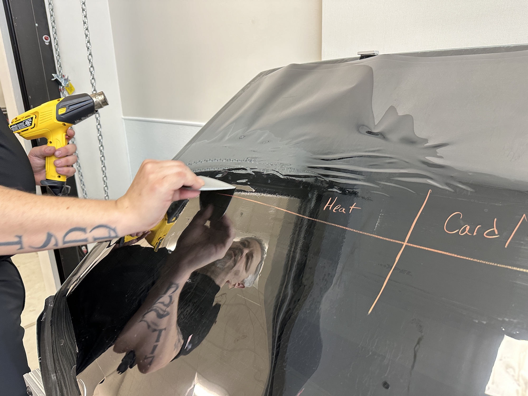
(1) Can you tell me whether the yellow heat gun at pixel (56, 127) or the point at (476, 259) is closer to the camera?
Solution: The point at (476, 259), I think.
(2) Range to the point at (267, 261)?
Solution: 17.9 inches, roughly.
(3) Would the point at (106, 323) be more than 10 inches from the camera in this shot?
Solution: Yes
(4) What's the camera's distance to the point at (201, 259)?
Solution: The camera is 19.5 inches from the point at (201, 259).
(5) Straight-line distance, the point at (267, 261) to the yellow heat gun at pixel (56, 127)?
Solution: Estimated: 25.7 inches.
